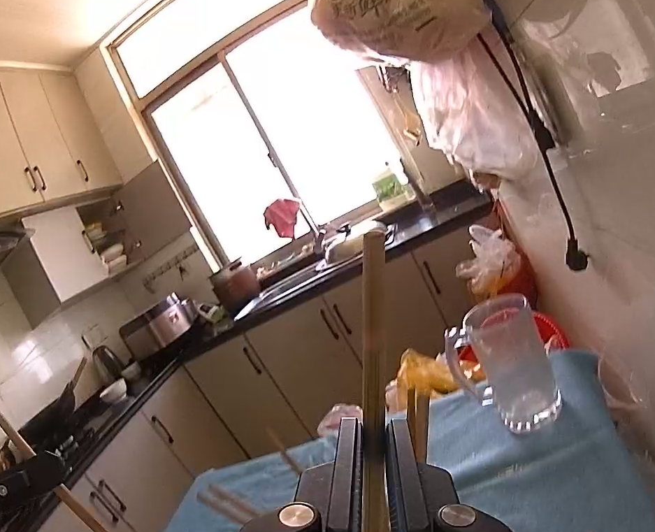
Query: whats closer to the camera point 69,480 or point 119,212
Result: Going with point 69,480.
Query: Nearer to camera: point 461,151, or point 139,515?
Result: point 461,151
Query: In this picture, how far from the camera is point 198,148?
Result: Somewhere near 224.1 centimeters.
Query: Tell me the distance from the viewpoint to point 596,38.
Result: 28.5 centimeters, roughly.
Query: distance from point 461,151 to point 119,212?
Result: My estimate is 215.3 centimeters.
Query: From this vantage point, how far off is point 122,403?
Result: Roughly 147.5 centimeters from the viewpoint.
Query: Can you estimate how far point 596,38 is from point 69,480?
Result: Somewhere around 151.2 centimeters.
